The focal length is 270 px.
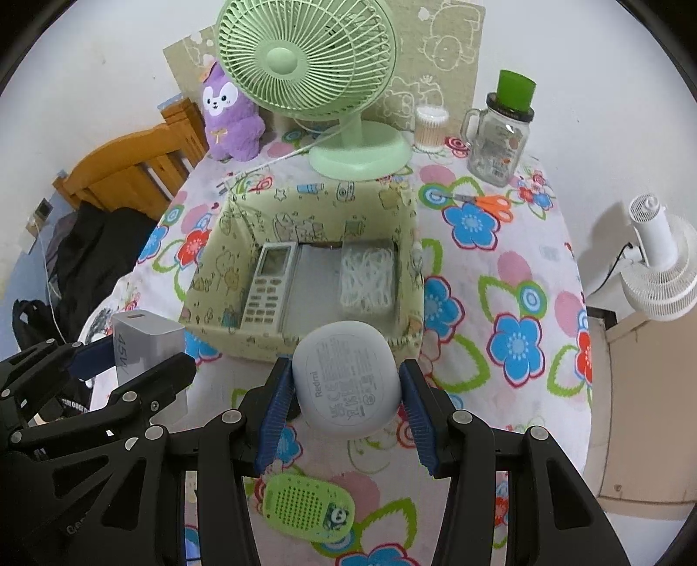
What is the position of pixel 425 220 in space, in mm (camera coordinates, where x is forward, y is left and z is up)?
(337, -106, 104)

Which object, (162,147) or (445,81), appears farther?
(162,147)

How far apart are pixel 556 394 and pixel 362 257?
10.96 inches

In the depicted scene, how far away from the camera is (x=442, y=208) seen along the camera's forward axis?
0.344 meters

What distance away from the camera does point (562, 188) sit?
0.438 metres

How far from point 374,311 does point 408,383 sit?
0.545ft

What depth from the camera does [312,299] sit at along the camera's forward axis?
0.294 m

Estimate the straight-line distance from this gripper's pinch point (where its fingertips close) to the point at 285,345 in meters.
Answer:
0.072

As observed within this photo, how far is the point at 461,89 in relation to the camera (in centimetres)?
33.4

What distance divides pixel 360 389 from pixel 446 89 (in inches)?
19.70

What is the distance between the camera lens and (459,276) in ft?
0.974

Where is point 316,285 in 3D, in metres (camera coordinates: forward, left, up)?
(0.302, 0.033, 0.014)

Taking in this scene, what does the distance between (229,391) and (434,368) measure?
22.3 cm

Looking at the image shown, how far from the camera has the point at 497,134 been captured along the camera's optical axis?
11.03 inches

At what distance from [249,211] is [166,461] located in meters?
0.268

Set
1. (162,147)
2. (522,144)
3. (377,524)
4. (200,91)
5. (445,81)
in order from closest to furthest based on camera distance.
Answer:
(377,524) → (522,144) → (445,81) → (200,91) → (162,147)

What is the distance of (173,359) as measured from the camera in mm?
112

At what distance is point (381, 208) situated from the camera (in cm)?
25.6

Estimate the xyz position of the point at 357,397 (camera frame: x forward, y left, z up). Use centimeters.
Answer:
(10.3, -0.5, -4.0)

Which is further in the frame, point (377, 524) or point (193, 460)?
point (377, 524)

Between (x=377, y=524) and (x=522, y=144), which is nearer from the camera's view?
(x=377, y=524)

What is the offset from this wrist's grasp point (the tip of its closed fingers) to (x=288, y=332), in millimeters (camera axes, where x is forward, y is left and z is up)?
(147, 62, 0)

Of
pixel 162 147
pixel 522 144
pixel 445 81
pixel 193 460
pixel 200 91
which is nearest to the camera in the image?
pixel 193 460

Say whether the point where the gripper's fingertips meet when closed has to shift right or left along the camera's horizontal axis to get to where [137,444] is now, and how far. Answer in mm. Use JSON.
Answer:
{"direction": "left", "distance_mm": 65}

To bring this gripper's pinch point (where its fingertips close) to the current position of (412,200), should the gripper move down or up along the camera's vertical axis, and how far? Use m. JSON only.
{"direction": "up", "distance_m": 0.125}

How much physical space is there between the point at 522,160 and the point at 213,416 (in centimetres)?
64.4

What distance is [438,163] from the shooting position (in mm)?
388
